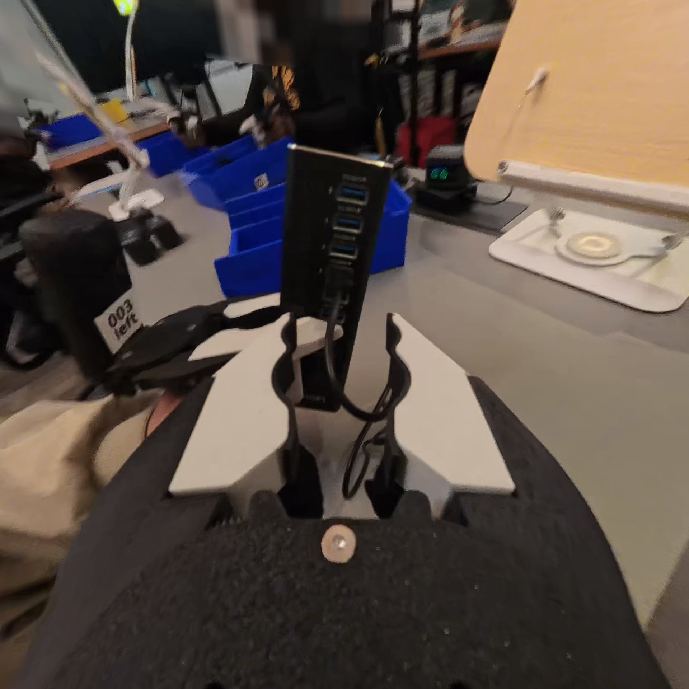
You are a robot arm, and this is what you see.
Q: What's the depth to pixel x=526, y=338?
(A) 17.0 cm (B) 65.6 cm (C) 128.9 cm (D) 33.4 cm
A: D
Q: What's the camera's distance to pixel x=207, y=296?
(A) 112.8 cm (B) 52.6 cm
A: B
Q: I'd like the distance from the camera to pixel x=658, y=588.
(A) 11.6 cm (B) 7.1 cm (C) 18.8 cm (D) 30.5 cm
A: C
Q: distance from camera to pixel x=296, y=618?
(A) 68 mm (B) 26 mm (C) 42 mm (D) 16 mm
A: C
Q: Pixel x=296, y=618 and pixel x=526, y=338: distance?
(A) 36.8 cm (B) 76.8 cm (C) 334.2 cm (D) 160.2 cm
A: A
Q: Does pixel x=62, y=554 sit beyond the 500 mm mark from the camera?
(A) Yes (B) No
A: B
